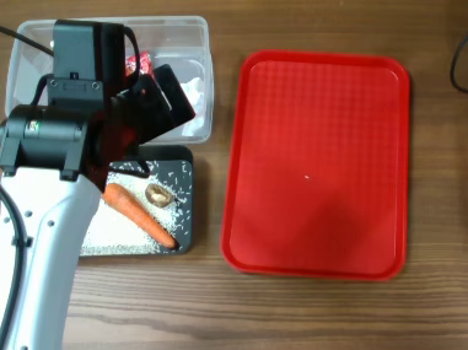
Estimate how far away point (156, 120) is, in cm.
62.3
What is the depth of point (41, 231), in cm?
42.0
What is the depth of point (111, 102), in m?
0.54
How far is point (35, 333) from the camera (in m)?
0.40
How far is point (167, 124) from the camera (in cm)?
62.4
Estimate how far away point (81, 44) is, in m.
0.48
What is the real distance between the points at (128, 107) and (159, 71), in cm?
8.4
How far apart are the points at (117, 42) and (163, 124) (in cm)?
12.8
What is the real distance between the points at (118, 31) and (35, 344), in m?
0.28
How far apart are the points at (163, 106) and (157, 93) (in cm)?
1.5
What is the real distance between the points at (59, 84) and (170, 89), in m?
0.16
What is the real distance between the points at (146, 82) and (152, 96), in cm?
1.6
